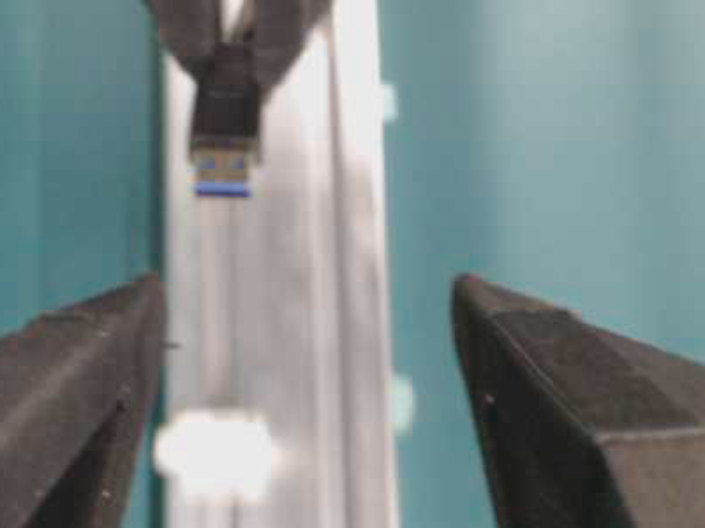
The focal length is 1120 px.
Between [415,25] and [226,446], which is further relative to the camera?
[415,25]

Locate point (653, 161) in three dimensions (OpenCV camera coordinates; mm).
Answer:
(89, -31, 333)

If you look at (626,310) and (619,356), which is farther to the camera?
(626,310)

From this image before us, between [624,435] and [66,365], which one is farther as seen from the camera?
[66,365]

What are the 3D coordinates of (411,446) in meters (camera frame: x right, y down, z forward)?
(0.017, 0.051, 0.316)

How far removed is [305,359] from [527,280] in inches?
2.73

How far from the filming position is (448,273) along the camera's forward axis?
0.326m

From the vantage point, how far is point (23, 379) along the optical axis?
0.106 metres

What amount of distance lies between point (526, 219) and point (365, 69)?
0.065 meters

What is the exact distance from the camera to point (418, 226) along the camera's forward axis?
330 mm

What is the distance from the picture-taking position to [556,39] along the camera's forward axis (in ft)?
1.120

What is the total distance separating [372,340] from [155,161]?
86mm

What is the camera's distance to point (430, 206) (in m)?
0.331

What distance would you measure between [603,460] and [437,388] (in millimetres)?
234

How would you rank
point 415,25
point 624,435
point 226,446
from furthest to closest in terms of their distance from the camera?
1. point 415,25
2. point 226,446
3. point 624,435

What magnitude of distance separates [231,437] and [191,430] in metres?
0.011

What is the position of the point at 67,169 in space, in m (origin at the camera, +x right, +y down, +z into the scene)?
(-0.085, -0.028, 0.334)

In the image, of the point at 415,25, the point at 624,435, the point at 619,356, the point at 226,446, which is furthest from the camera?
the point at 415,25

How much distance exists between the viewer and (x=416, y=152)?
1.097 ft

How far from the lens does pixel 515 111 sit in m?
0.337

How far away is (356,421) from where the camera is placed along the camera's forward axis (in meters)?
0.303

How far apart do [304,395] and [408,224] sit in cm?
6.1

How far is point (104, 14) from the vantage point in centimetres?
34.5
